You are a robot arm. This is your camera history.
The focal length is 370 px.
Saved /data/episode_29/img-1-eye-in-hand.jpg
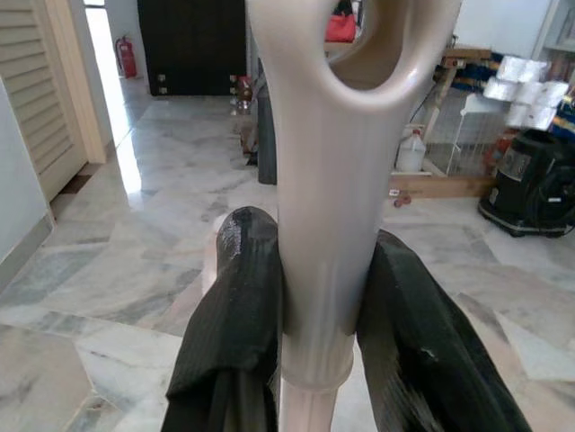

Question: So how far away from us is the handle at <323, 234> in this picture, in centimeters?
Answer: 6.9 centimetres

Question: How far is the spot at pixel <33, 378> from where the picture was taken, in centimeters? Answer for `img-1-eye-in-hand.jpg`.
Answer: 91.4 centimetres

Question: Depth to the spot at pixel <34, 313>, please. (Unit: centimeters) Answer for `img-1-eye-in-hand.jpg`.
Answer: 109.3 centimetres

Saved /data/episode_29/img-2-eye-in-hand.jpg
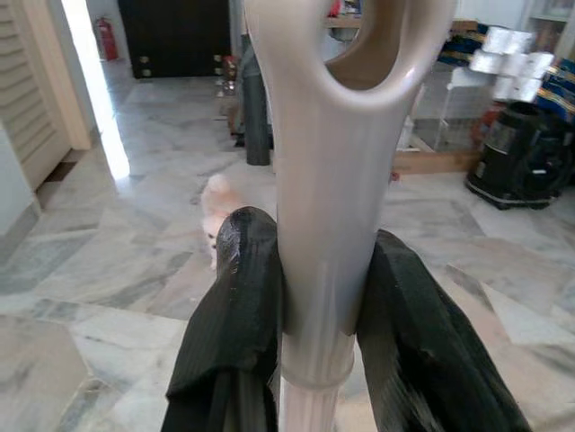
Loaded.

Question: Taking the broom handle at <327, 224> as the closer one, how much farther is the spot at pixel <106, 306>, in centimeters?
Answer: 102.5 centimetres

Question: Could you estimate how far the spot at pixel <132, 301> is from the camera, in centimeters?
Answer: 111.3 centimetres

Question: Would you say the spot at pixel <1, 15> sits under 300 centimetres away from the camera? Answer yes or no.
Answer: yes

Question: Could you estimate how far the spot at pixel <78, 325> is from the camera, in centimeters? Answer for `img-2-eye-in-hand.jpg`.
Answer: 103.1 centimetres

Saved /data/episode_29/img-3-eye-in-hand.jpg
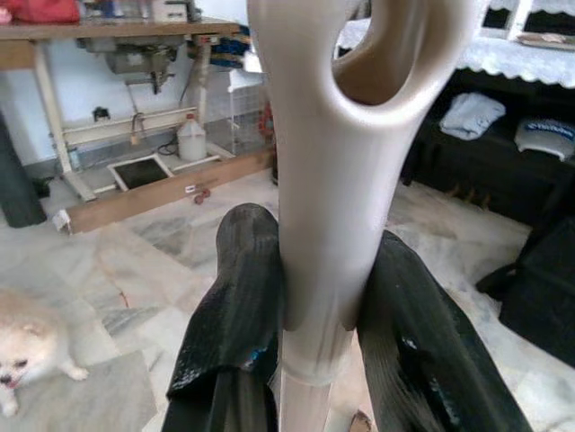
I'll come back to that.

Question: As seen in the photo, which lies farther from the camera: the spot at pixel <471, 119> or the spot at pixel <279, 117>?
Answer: the spot at pixel <471, 119>

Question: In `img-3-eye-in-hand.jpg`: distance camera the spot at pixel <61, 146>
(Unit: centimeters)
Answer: 161.0 centimetres

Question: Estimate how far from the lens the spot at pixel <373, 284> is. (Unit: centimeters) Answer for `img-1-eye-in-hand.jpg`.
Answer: 8.1 centimetres

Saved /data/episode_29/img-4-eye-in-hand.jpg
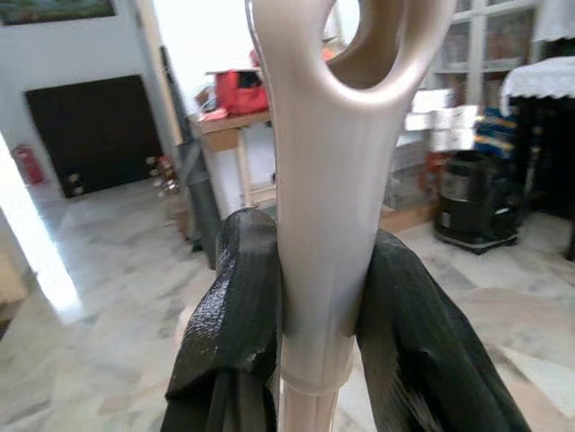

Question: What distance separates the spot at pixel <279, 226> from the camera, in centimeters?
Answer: 7.5 centimetres

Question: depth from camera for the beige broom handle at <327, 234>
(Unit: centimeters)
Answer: 6.8 centimetres

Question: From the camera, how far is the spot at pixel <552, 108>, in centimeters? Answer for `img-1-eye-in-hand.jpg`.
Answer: 155.2 centimetres

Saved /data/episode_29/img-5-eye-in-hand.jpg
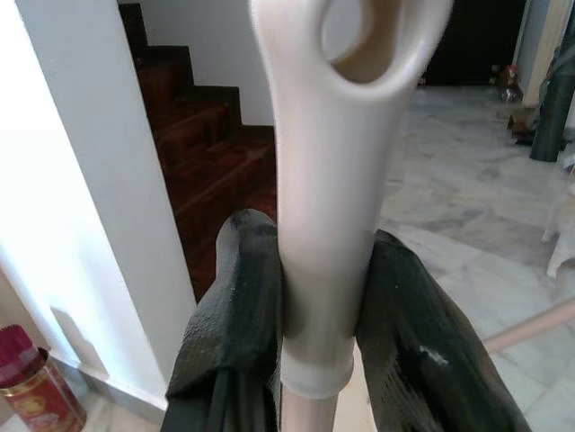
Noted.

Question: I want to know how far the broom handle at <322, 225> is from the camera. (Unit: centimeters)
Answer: 6.9 centimetres

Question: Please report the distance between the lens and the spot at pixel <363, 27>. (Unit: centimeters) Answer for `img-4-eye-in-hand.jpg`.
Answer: 6.8 centimetres

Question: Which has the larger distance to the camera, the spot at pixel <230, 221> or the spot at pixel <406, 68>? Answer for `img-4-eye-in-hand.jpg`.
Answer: the spot at pixel <230, 221>

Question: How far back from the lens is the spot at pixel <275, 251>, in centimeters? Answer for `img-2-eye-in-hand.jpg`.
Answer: 8.1 centimetres

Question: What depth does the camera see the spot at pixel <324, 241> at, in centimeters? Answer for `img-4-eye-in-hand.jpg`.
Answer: 6.9 centimetres

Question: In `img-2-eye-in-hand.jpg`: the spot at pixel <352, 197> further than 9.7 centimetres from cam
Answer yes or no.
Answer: no

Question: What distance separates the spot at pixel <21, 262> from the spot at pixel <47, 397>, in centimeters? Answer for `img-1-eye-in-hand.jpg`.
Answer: 58.8 centimetres

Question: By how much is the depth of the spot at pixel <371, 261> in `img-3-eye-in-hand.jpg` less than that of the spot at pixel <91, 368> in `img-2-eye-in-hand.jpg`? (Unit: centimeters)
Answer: 84.6 centimetres

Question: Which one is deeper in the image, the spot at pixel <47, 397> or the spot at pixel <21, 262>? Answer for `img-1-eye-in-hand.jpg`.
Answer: the spot at pixel <21, 262>

